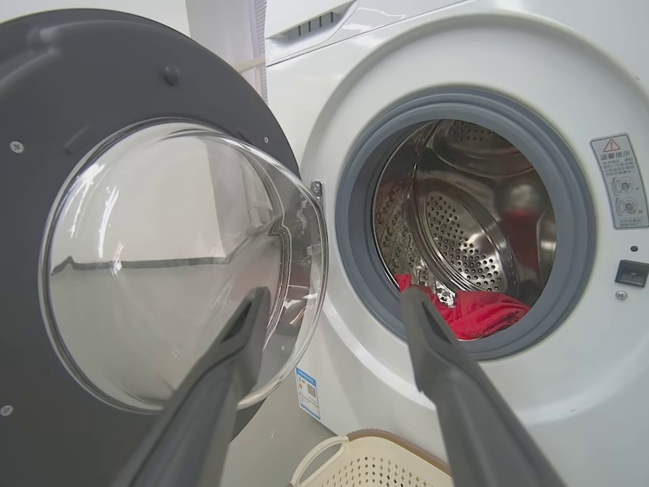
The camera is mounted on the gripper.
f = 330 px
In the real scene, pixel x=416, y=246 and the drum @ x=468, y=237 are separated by 0.127 meters, point to point.
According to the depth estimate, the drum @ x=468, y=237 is 0.753 meters from the camera.
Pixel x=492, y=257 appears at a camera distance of 0.715 meters.
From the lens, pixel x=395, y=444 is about 0.496 meters away.
